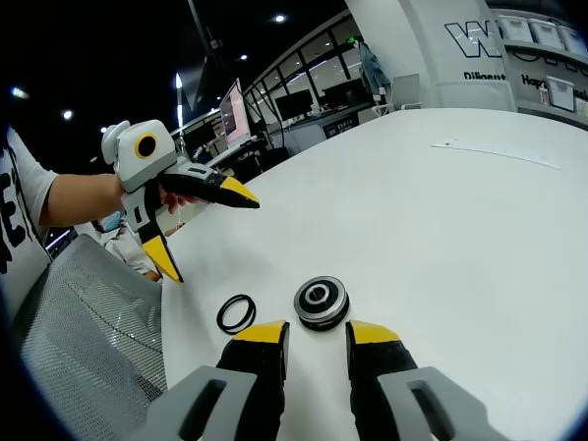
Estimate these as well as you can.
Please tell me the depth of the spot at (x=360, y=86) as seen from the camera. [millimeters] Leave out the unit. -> 2109
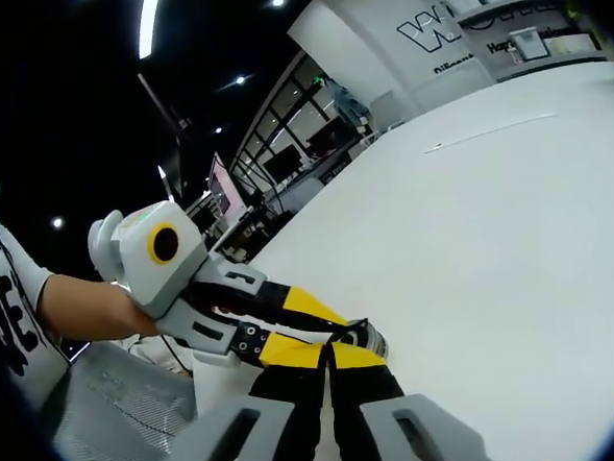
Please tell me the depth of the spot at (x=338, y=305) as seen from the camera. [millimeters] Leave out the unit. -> 209
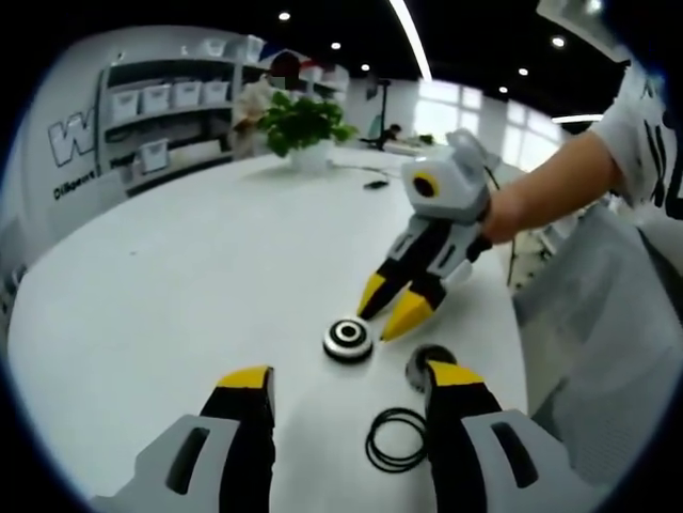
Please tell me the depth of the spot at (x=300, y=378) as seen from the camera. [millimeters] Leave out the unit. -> 161
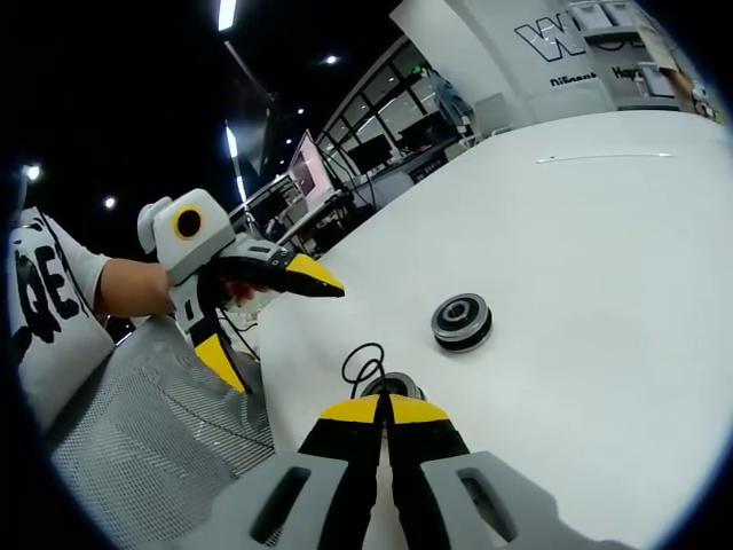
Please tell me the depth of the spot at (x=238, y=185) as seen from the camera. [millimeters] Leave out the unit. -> 3677
